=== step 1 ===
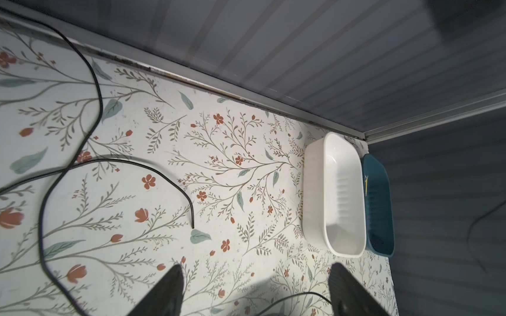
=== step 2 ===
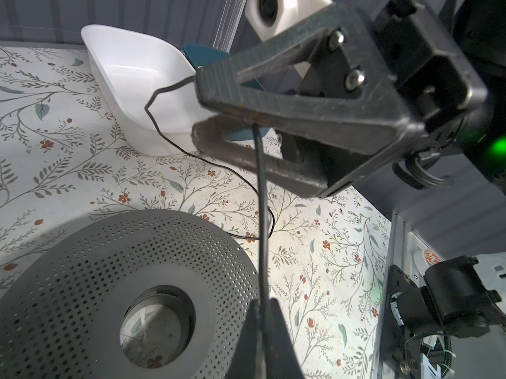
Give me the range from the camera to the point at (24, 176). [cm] 25.3 centimetres
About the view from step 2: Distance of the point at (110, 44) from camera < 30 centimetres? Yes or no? no
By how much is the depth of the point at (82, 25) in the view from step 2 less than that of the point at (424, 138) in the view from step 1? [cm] 21.0 centimetres
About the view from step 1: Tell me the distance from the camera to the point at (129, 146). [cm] 25.5 centimetres
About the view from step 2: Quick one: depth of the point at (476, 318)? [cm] 26.7 centimetres
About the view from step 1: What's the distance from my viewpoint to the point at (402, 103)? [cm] 54.9 centimetres
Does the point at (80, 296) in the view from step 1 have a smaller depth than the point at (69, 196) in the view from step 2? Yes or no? yes
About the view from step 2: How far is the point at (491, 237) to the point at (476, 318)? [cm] 38.5 centimetres
